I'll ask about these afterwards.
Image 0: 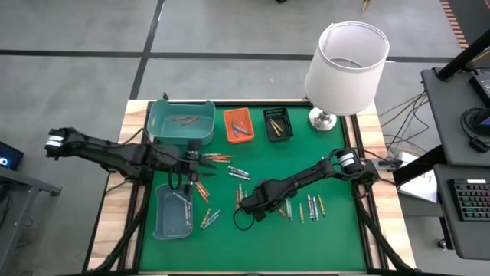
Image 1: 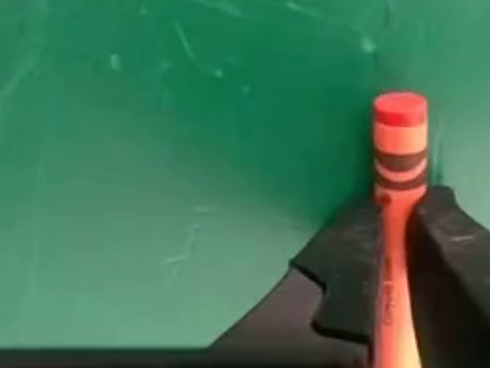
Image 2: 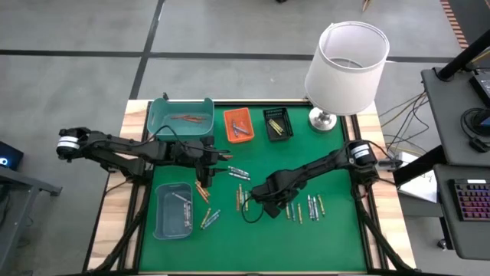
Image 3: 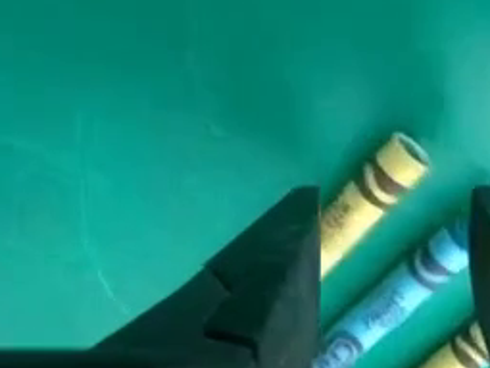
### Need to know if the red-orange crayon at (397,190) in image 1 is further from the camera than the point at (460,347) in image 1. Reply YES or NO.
YES.

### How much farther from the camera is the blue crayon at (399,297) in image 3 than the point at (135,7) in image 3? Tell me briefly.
Close to 2.8 cm.

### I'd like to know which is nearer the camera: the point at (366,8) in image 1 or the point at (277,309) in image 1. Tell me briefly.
The point at (277,309) in image 1, it seems.

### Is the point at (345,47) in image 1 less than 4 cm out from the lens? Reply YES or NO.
NO.

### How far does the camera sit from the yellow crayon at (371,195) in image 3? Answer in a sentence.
That's 11.7 cm.

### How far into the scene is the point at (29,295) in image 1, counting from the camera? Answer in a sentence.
I'd say 10.8 cm.

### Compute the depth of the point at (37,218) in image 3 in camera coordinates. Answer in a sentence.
It's 12.8 cm away.

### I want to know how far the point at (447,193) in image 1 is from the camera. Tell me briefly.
9.7 cm or so.

